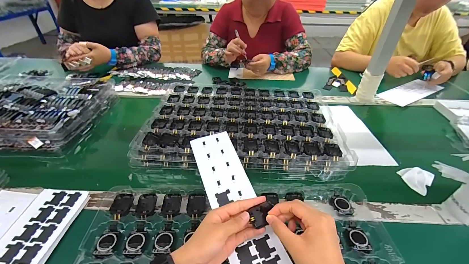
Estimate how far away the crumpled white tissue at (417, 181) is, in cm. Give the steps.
Endpoints: (400, 170), (430, 186)
True size ~ 7.8 cm
Size in pixels = sqrt((430 - 400)**2 + (186 - 170)**2) = 34 px
Focal length ~ 210 px
Depth = focal length * true size / size in pixels = 210 * 7.8 / 34 = 48.2 cm
